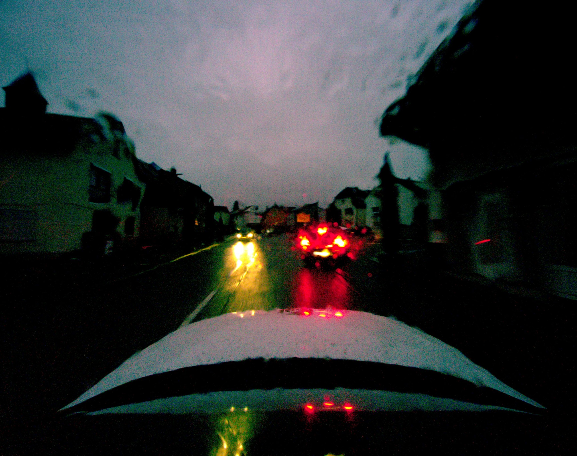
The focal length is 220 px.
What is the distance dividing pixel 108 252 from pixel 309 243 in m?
10.4

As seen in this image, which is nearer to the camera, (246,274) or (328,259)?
(246,274)

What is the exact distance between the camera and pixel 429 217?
22.5 feet

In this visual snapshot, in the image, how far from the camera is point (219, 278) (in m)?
6.72

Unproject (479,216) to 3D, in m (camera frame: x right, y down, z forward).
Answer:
(4.63, -0.24, 5.34)

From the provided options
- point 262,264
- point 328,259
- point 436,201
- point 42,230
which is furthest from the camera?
point 42,230

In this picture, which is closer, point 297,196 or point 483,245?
point 483,245

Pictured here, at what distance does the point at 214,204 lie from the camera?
798 inches

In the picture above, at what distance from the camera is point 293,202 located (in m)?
32.2

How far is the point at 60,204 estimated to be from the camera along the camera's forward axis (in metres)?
10.9

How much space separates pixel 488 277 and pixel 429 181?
3.17 metres

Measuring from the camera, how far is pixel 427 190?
6.90m

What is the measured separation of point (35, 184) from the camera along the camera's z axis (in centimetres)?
1058

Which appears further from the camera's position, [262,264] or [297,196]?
[297,196]

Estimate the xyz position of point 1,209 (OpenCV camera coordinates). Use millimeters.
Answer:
(-13693, -792, 10170)

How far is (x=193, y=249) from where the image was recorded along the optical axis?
593 inches

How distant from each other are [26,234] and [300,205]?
85.8 ft

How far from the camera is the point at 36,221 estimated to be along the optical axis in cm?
1056

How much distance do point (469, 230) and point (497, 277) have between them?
126 cm

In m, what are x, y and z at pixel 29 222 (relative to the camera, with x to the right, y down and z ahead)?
(-12.79, -0.19, 10.48)

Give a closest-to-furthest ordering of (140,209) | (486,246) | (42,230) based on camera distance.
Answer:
(486,246), (42,230), (140,209)

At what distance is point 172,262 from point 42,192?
7.53 metres

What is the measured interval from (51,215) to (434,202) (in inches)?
665
